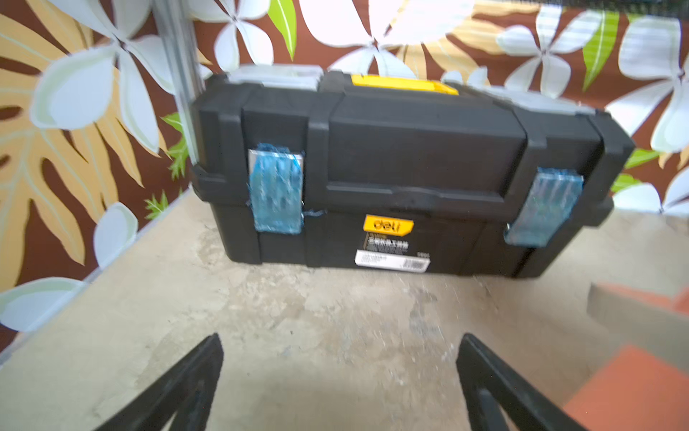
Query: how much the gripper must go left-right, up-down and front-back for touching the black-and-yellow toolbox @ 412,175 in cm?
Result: right by 6.4, then up by 1.7, then forward by 14.7
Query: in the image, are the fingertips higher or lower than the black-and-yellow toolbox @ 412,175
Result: lower
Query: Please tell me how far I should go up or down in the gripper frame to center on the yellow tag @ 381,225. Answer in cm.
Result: down by 3.5
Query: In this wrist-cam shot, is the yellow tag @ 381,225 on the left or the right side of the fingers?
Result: right
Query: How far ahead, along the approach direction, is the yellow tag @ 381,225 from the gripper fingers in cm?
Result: 15.3
